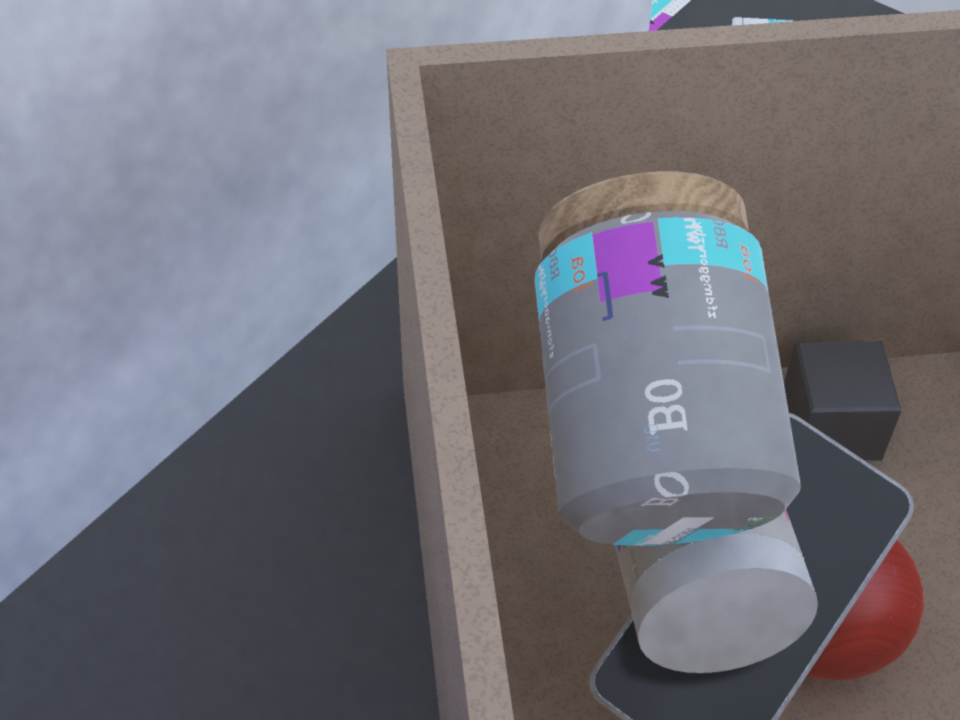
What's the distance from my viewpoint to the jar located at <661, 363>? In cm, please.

44.4

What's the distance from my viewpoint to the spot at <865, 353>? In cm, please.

69.7

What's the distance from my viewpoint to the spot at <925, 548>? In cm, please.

67.7

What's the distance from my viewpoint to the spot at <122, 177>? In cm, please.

70.3

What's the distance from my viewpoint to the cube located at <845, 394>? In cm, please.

68.0

